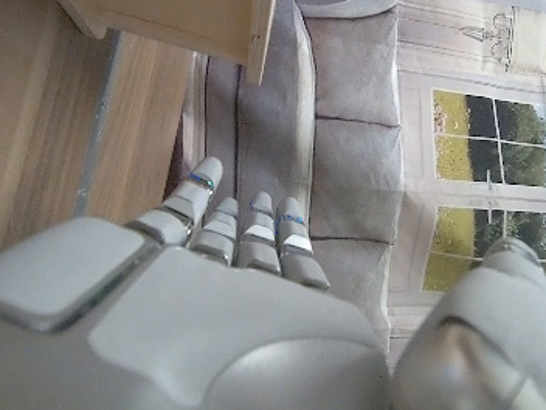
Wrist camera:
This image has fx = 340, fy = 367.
- Which object, the spot at pixel <53, 165> or the spot at pixel <343, 289>, has more distance to the camera?
- the spot at pixel <343, 289>
- As seen in the photo, which lies farther from the camera: the spot at pixel <200, 156> or the spot at pixel <51, 194>?
- the spot at pixel <200, 156>
- What is the depth value of the spot at pixel <391, 6>? Roughly is fine.
- 22 in
- How much distance lies between the spot at pixel <53, 165> and the spot at pixel <200, 156>, point to point? Roughly is fine.
- 12 in
